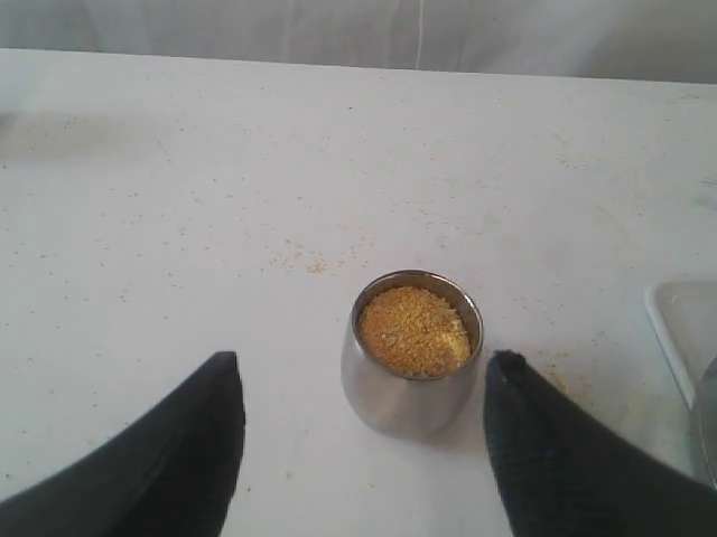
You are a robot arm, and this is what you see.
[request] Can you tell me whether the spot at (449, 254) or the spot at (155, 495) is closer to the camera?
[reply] the spot at (155, 495)
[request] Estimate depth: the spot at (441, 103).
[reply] 0.557m
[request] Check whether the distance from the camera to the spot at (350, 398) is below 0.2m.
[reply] no
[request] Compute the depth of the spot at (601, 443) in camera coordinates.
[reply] 0.080m
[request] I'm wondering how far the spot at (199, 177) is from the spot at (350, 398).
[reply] 0.261m
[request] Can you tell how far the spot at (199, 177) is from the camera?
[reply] 0.473m
